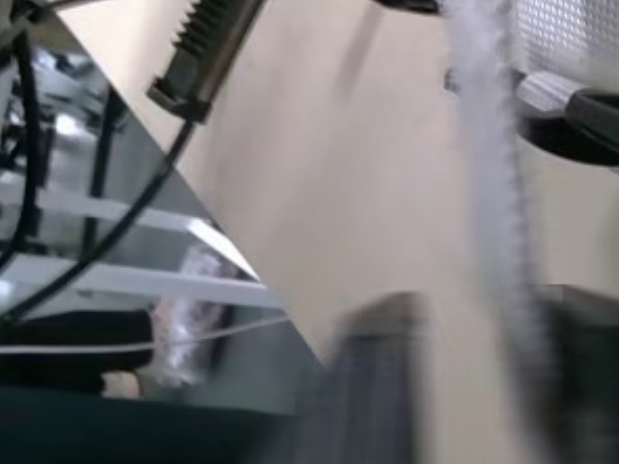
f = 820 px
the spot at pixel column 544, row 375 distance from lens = 3.0 inches
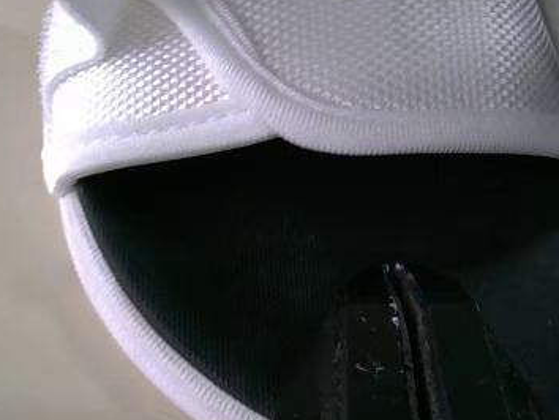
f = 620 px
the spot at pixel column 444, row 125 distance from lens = 3.5 inches
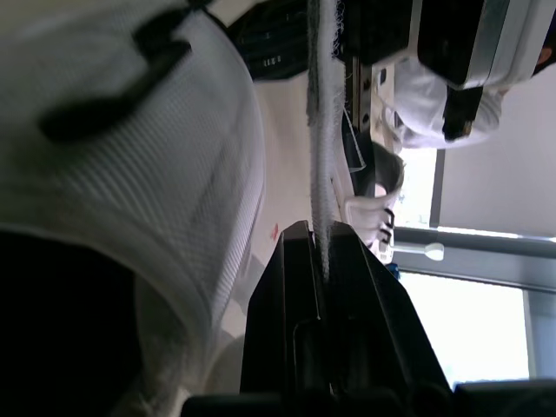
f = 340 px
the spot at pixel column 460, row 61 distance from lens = 4.7 inches
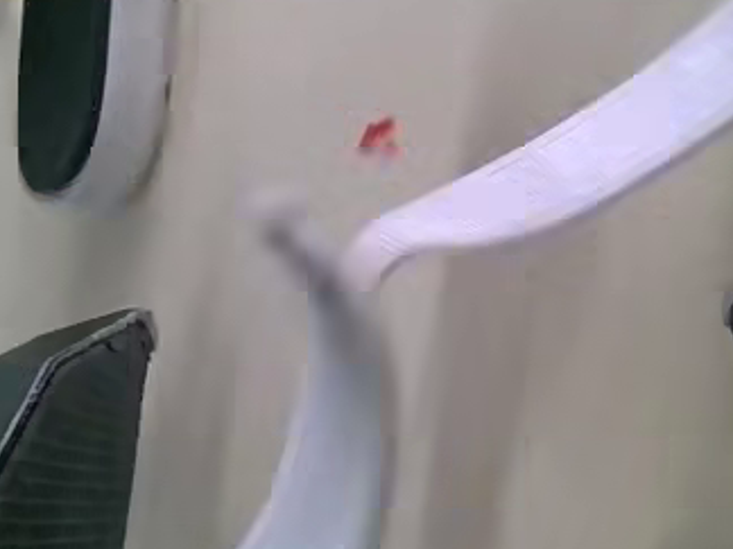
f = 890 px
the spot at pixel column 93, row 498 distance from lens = 3.1 inches
